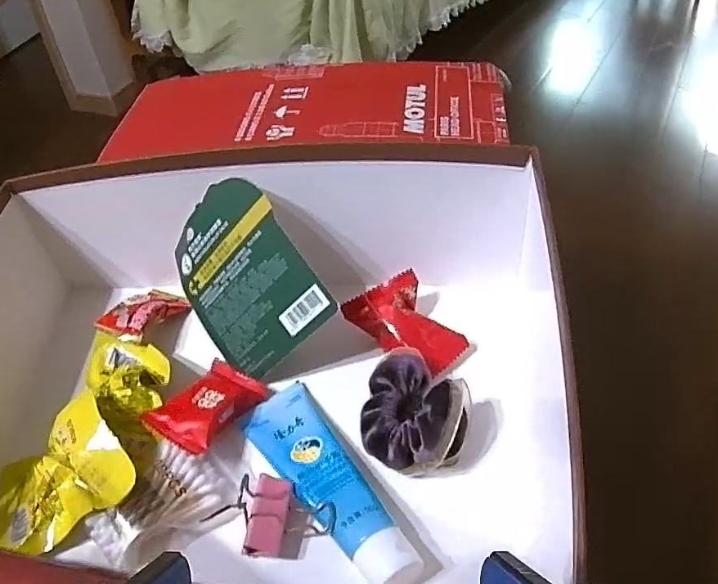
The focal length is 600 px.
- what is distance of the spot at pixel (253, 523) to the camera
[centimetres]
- Roughly 29.3 centimetres from the viewpoint.
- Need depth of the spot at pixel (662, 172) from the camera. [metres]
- It's about 1.604 metres away.
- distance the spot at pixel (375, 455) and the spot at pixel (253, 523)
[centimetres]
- They're about 7.4 centimetres apart.
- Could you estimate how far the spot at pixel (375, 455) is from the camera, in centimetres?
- I'd estimate 31.5 centimetres.
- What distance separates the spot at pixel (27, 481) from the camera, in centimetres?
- It's 32.6 centimetres away.
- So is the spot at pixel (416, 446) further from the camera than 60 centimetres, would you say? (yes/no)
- no
